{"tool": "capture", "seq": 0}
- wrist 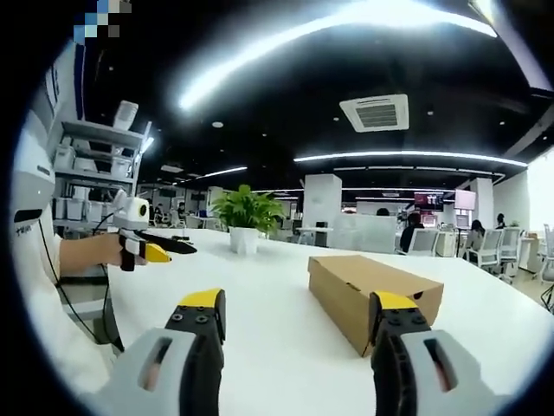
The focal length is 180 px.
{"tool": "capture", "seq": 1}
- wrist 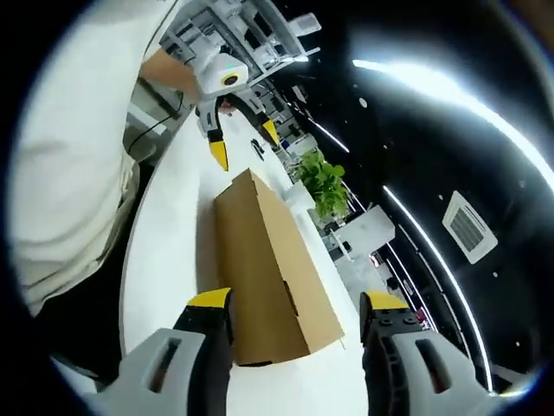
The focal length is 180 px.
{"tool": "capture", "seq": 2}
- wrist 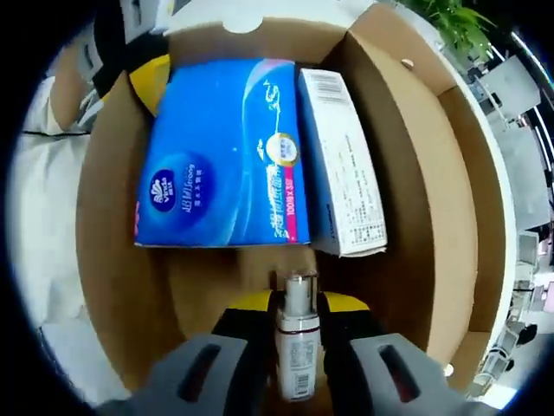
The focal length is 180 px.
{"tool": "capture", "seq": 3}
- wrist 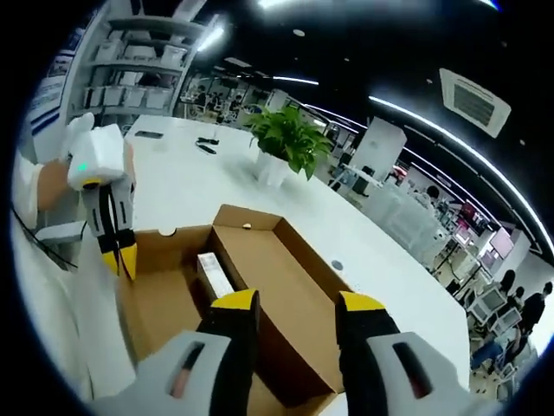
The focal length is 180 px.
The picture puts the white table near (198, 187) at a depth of 51 cm.
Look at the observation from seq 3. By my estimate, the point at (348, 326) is 7 cm from the camera.
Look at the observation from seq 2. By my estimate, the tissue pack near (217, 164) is 8 cm from the camera.
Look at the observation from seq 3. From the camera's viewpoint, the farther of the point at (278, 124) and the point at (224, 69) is the point at (224, 69).
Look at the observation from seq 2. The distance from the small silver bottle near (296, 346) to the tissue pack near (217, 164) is 11 cm.
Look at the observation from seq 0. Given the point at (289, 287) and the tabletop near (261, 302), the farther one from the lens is the point at (289, 287).
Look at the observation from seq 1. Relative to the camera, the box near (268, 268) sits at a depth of 20 cm.
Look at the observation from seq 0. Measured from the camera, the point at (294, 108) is 255 cm away.
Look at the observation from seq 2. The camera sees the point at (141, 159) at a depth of 9 cm.
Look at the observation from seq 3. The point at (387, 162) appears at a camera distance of 473 cm.
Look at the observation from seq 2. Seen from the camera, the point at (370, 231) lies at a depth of 8 cm.
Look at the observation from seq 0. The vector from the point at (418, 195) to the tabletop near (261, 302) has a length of 353 cm.
